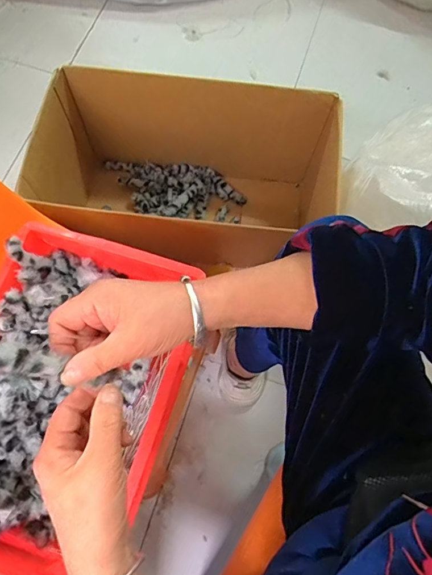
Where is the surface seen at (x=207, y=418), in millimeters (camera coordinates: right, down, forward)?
(-18, 264, 835)

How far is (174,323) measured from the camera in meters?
0.32

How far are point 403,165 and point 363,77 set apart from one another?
0.56 m

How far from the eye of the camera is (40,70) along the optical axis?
3.464 feet

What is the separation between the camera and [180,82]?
0.77 metres

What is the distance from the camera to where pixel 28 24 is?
43.35 inches

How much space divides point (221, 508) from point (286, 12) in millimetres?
1225

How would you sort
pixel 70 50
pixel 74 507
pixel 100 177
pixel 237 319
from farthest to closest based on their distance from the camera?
pixel 70 50 → pixel 100 177 → pixel 237 319 → pixel 74 507

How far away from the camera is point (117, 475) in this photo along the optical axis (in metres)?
0.30

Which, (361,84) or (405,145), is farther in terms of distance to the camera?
(361,84)

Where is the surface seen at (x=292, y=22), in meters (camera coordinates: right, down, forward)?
(0.206, -0.716, 1.125)

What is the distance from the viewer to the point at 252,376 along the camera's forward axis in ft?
2.50

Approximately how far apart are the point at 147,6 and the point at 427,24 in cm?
81.7

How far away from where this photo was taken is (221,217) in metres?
0.95

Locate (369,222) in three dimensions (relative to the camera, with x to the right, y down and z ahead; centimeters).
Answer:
(23.7, -10.0, 64.2)

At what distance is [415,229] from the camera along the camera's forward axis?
0.37m

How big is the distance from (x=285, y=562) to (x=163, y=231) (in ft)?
1.59

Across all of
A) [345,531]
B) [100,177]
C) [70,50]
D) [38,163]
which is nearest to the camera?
[345,531]

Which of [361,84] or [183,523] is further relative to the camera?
[361,84]

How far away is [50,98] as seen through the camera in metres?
0.73

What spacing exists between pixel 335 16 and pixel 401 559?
4.009ft

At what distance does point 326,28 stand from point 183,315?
3.589ft

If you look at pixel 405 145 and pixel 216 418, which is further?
pixel 216 418
